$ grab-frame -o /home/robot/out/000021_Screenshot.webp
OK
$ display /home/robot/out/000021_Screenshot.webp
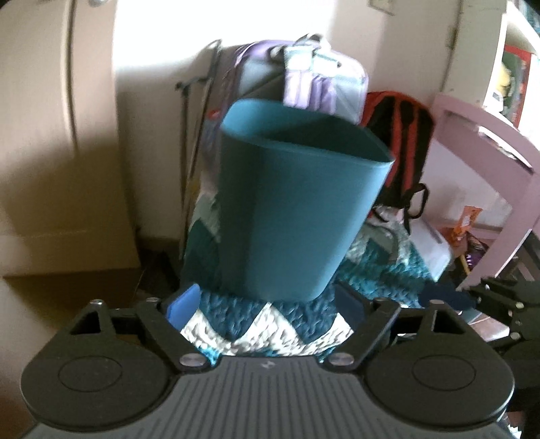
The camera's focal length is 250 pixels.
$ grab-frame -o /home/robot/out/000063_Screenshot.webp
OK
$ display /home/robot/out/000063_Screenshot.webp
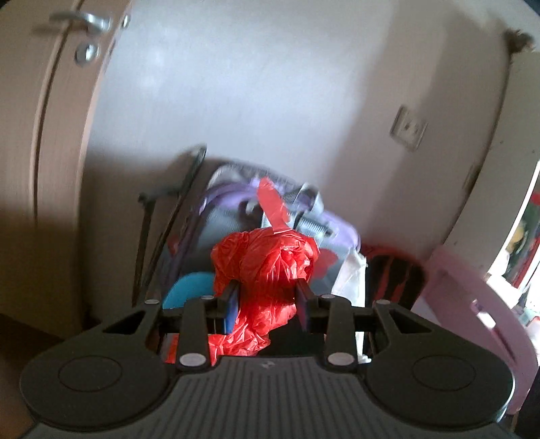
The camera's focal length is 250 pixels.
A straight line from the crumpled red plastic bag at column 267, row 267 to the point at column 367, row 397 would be 97mm long.
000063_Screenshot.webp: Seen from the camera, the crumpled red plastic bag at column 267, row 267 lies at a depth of 138mm.
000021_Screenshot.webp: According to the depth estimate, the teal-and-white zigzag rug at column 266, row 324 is 408mm from the camera.
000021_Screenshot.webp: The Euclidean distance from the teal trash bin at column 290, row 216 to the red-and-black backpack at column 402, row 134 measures 548mm.
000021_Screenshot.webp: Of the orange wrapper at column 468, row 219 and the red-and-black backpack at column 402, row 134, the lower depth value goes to the red-and-black backpack.
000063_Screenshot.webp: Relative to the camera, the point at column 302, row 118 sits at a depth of 508mm.
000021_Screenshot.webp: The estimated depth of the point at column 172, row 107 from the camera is 629mm.
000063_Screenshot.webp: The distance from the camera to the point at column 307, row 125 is 514mm.
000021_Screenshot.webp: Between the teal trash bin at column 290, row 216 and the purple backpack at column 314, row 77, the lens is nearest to the teal trash bin.
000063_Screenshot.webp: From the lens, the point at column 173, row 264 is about 437mm away.
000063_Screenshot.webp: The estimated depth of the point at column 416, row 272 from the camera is 590mm.
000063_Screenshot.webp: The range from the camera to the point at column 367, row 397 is 46mm.
